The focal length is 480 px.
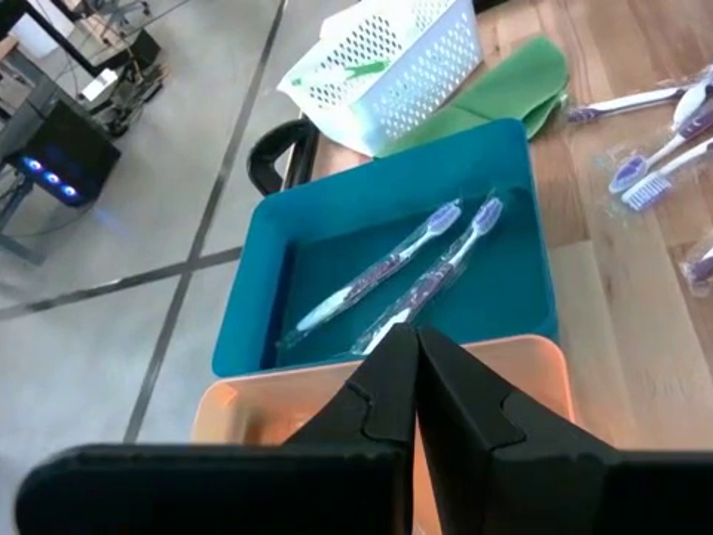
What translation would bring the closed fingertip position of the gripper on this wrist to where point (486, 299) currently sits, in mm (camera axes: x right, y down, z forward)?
(85, 4, 253)

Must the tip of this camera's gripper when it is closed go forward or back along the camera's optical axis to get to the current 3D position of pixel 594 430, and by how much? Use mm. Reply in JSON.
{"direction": "forward", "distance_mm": 169}

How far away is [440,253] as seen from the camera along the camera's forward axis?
0.401m

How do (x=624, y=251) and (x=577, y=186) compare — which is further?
(x=577, y=186)

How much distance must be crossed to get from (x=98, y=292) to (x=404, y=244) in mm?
2680

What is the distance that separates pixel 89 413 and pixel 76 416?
9.7 centimetres

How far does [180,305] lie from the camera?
7.191 ft

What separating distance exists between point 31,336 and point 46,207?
1.476m

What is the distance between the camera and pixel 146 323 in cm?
225.5

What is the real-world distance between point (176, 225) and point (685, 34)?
8.435ft

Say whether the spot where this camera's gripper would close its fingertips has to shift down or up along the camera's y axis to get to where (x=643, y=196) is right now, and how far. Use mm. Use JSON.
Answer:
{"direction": "up", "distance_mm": 71}

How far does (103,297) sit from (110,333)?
1.064 feet

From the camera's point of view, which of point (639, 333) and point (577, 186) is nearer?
point (639, 333)

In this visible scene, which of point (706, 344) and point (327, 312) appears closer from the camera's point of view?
point (706, 344)

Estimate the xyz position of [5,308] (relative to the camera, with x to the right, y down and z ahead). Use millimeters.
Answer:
(-2279, 265, 3156)

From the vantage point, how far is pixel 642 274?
1.033 feet

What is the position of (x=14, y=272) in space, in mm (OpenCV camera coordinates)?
(-2409, 37, 3424)

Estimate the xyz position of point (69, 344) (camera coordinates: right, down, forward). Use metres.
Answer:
(-1.478, 0.394, 2.498)

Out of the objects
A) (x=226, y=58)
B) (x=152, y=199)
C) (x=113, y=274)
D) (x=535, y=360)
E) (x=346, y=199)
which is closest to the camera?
(x=535, y=360)

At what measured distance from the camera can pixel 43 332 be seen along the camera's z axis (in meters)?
2.711

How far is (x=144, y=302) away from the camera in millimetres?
2357

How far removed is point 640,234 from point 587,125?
12.6 cm

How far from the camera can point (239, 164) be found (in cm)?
267.8

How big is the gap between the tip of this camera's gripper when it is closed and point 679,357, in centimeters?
24.7

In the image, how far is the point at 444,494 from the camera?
0.078 m

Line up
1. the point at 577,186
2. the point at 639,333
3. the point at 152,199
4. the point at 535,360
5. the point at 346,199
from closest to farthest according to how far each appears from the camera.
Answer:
the point at 535,360 → the point at 639,333 → the point at 577,186 → the point at 346,199 → the point at 152,199

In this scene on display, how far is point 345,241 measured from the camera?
0.473m
